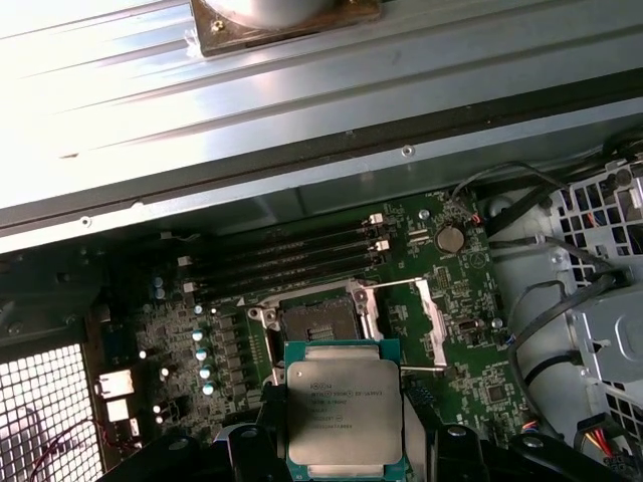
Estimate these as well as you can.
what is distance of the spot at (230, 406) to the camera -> Approx. 304 mm.
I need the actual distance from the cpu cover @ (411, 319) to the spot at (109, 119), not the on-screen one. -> Approx. 299 mm.
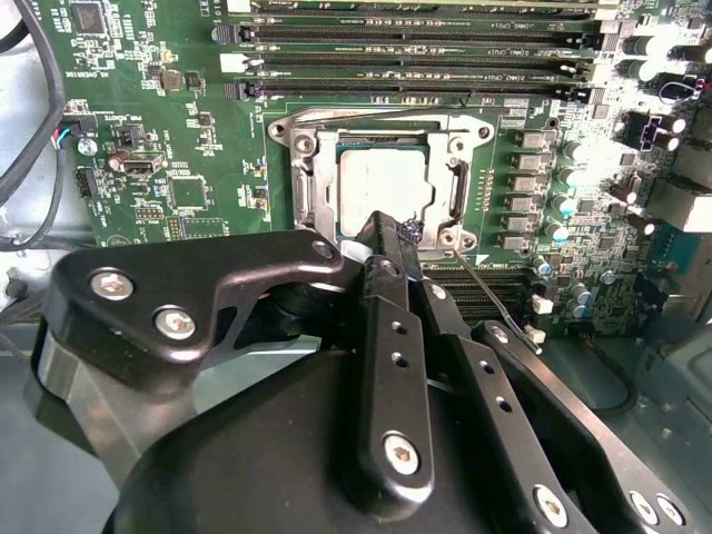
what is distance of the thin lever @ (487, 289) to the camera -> Approx. 235 mm.
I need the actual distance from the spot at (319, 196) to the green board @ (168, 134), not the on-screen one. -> Approx. 74 mm.
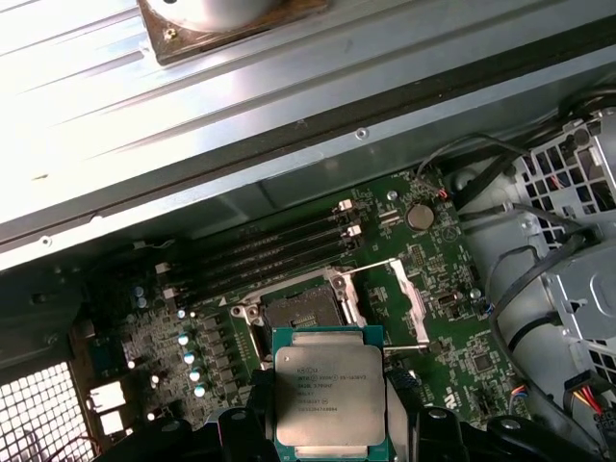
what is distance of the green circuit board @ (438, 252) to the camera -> Approx. 300 mm.
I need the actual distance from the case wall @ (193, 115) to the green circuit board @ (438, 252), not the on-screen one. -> Approx. 231 mm.
